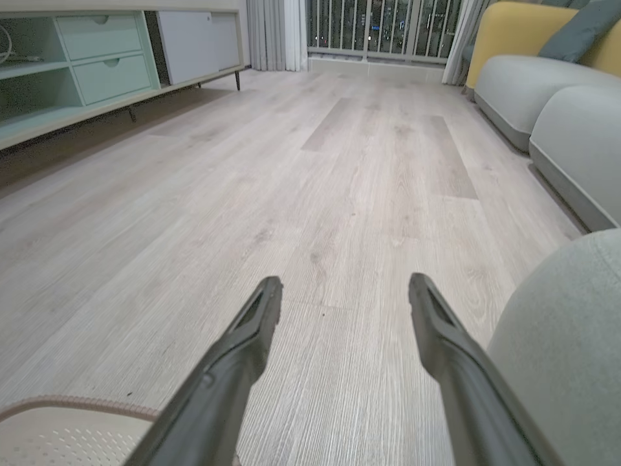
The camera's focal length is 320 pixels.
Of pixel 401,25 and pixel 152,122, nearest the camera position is pixel 152,122.
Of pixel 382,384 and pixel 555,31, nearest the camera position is pixel 382,384.
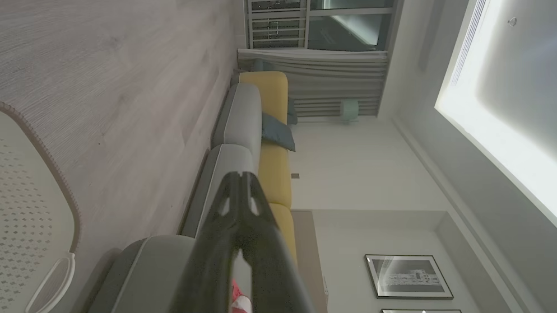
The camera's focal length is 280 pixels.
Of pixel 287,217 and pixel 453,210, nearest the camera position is pixel 287,217.
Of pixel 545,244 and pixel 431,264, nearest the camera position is pixel 545,244.
